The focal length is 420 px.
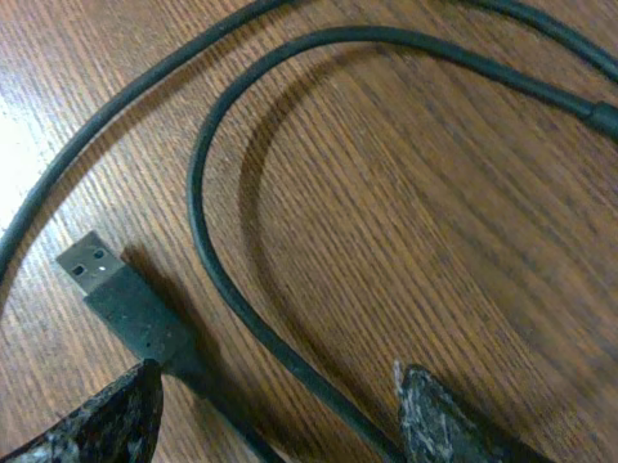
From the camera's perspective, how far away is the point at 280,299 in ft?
0.354

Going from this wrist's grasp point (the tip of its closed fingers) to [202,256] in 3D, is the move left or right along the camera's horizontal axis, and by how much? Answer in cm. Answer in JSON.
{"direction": "left", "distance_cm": 2.2}

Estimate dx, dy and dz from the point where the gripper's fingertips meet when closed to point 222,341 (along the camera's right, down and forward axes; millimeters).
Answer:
(-17, -6, 12)

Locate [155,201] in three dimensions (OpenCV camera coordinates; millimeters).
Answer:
(-43, -8, 114)

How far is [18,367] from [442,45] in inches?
5.68

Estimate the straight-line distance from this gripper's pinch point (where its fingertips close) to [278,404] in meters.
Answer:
0.012

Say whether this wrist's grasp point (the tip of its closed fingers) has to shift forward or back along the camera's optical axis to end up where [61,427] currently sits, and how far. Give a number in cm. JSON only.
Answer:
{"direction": "back", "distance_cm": 3.4}

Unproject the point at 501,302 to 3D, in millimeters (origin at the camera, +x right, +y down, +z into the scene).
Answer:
(47, 18, 106)

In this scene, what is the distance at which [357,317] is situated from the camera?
4.19 inches

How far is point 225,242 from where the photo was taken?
0.111 m

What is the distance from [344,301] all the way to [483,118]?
2.43 inches

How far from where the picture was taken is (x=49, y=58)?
0.123 meters

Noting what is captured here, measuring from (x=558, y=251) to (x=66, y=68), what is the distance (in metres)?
0.147

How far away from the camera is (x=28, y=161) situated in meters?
0.117

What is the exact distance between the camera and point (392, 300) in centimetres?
10.7

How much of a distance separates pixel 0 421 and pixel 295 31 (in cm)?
13.4

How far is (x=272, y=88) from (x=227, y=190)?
0.107ft

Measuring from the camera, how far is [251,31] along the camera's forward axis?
0.122 metres

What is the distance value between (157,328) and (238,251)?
0.028 metres

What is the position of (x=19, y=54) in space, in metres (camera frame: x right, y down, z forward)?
(-0.090, -0.055, 0.124)

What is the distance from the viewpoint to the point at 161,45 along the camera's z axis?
0.122 m

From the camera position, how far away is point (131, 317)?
10.1cm
